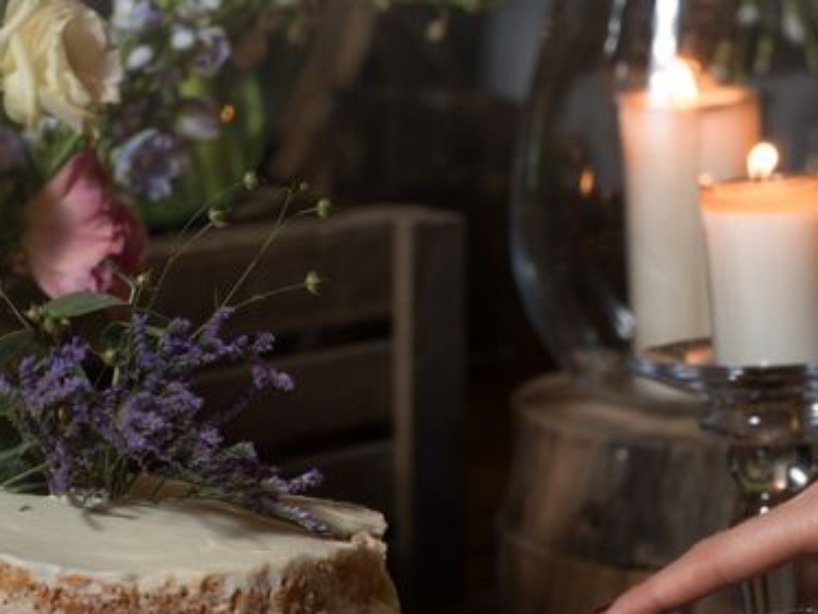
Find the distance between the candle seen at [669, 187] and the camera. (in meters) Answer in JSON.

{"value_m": 1.6}

